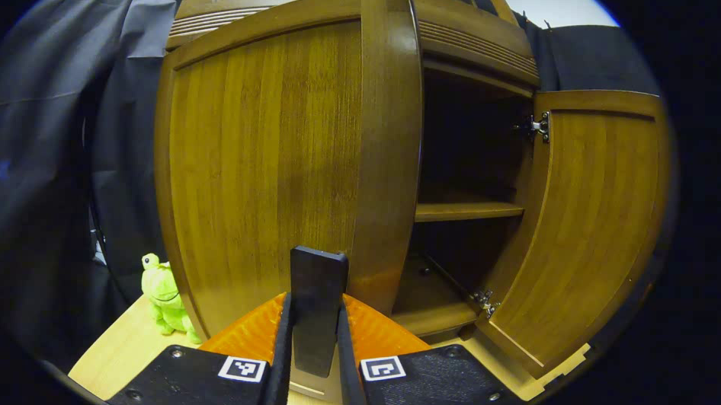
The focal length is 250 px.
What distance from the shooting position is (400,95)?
0.386 feet

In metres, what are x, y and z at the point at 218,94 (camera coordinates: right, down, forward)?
(-0.112, -0.100, 0.155)

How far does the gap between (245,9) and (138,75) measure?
499mm

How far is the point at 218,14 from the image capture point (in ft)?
0.539

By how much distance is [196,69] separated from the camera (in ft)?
0.507

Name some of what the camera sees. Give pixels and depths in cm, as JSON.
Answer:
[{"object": "shelf", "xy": [467, 211], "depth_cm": 32.2}, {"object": "small green plush toy", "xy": [162, 293], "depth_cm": 32.4}]

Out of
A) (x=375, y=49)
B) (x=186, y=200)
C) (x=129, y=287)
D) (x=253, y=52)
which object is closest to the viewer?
(x=375, y=49)

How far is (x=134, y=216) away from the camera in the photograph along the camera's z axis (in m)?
0.457

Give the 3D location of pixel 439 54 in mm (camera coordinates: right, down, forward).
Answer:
(108, -200, 237)

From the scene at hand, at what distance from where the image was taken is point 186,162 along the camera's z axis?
0.185 meters

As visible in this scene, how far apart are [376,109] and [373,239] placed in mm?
84

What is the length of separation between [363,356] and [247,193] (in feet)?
0.484

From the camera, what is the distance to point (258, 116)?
149 millimetres

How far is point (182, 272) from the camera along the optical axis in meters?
0.239

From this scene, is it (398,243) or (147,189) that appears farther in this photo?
(147,189)

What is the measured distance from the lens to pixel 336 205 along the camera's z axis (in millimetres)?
153

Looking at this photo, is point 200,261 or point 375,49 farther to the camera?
point 200,261

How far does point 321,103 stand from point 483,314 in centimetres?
52.1
